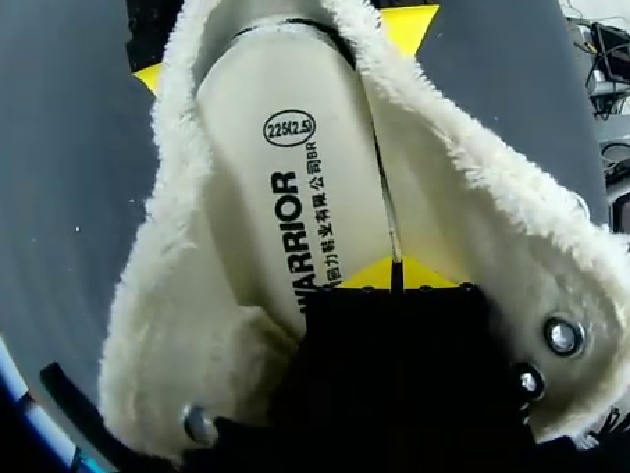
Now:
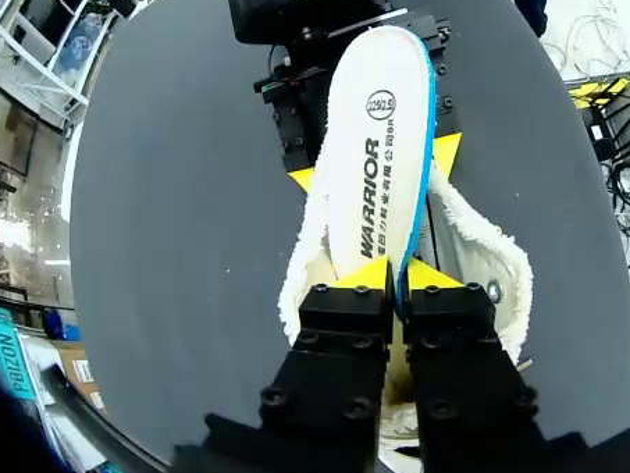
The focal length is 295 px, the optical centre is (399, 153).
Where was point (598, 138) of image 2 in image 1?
hidden
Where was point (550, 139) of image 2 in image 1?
[537, 46]
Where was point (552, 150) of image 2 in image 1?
[541, 62]
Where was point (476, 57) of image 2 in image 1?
out of view
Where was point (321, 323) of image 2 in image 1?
on the gripper
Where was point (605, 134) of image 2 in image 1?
hidden
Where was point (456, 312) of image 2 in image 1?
on the gripper
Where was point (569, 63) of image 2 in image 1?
out of view
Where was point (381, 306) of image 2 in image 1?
on the gripper
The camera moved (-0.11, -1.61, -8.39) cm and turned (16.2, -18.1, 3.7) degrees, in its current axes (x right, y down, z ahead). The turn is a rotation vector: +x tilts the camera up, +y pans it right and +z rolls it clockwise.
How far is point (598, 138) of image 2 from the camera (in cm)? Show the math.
In image 1: hidden, so can't triangulate
Depth by eye ≈ 85.6 cm
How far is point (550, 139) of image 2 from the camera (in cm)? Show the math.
In image 1: (537, 46)
Lens distortion: too large to triangulate
Depth by eye ≈ 20.6 cm
